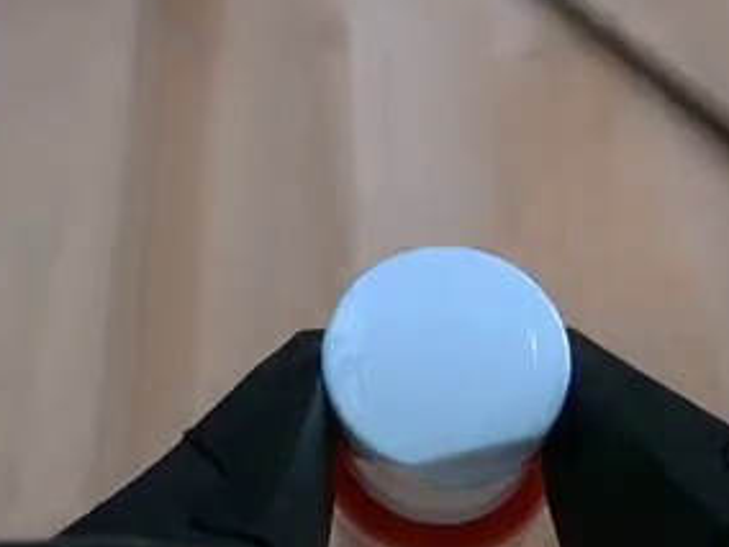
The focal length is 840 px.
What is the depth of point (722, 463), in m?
0.07
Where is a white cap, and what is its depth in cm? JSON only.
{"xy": [442, 350], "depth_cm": 9.0}
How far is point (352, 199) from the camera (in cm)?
24.7
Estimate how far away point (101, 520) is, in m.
0.06
